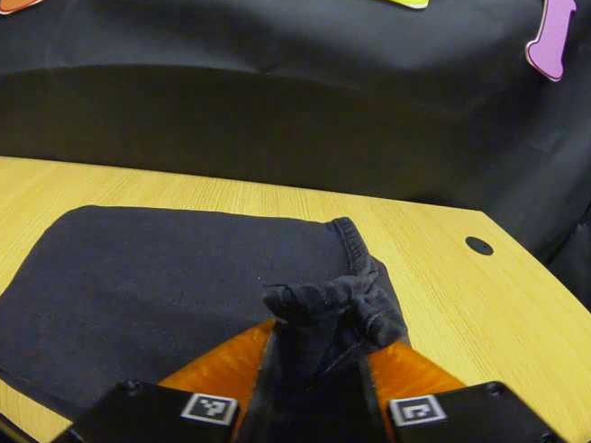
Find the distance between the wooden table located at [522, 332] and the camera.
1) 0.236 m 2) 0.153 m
1) 0.236 m
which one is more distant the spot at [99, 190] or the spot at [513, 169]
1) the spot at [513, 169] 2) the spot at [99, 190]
1) the spot at [513, 169]
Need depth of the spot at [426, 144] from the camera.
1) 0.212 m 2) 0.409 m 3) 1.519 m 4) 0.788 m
2) 0.409 m
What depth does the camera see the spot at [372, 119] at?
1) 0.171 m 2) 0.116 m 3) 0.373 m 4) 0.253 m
3) 0.373 m
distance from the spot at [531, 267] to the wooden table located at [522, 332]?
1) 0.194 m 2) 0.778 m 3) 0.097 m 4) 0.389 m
1) 0.194 m
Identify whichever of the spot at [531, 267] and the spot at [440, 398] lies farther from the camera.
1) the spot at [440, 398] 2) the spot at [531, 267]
2) the spot at [531, 267]
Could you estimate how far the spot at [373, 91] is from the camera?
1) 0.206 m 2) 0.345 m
2) 0.345 m
